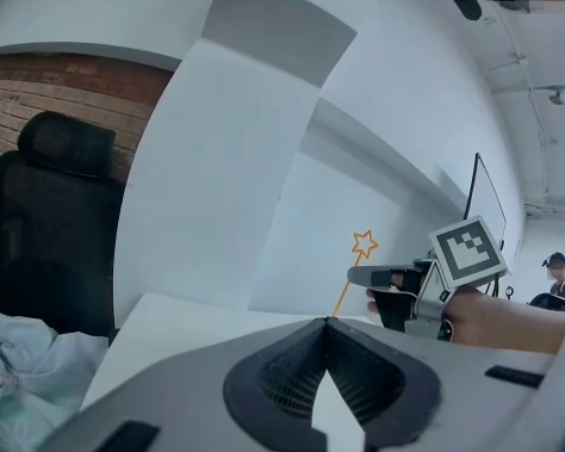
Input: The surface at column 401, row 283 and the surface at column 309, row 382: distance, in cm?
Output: They're about 15.5 cm apart.
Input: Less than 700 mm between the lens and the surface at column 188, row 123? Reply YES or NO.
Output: YES
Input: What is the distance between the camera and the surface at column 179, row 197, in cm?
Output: About 44.8 cm.
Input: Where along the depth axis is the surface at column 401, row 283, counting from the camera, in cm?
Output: Somewhere near 16.9 cm.
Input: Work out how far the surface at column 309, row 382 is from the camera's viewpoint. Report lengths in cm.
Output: Close to 7.5 cm.
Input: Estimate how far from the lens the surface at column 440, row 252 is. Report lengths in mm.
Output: It's roughly 135 mm from the lens.
